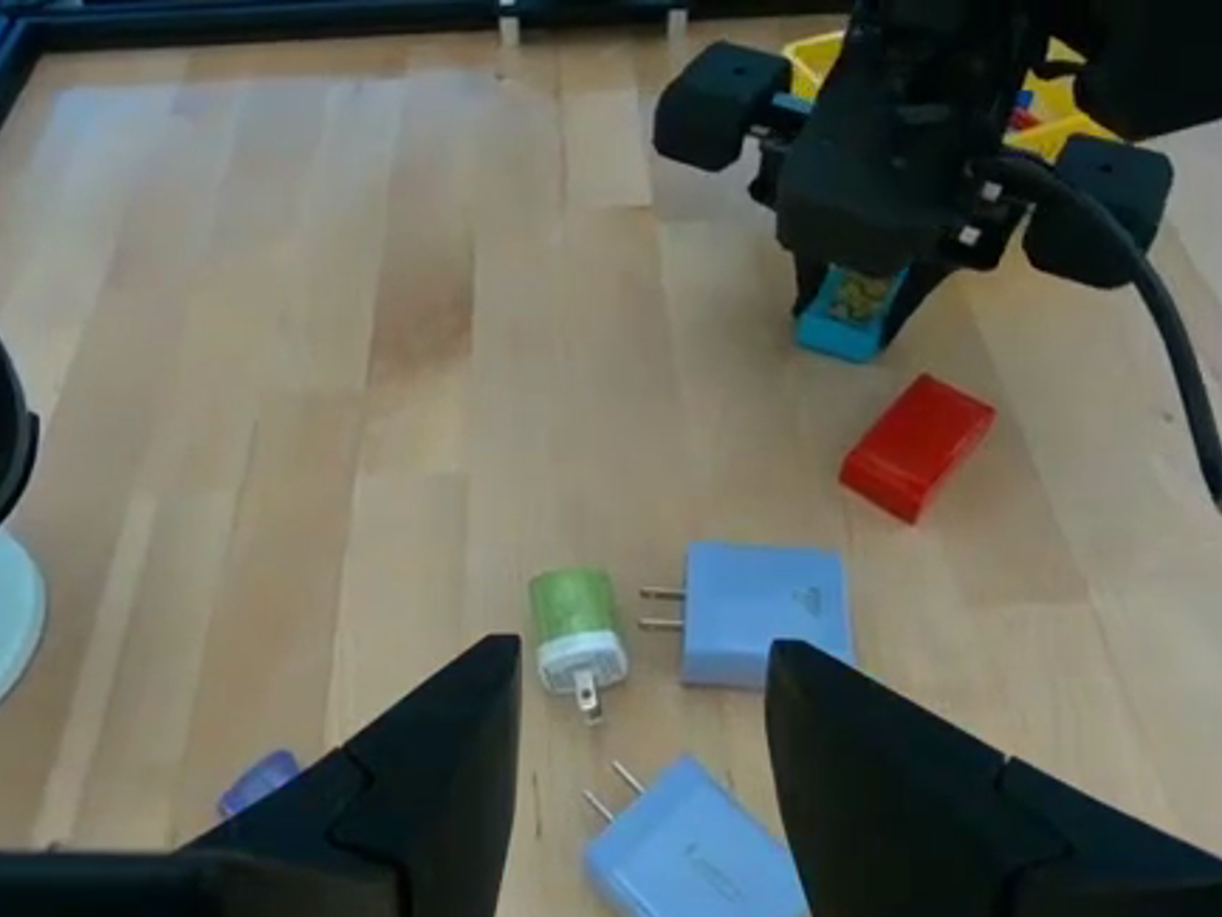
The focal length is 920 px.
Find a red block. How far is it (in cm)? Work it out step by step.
Position in the image: (932, 424)
Edge pixels: (880, 417), (948, 472)
Size in the image = √((948 − 880)² + (472 − 417)²) = 87 px
Real size ≈ 3.4 cm
Distance from the camera = focal length × real size / size in the image = 920 × 3.4 / 87 = 36.0 cm
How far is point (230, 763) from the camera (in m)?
0.31
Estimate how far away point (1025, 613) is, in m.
0.34
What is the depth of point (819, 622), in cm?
30.8
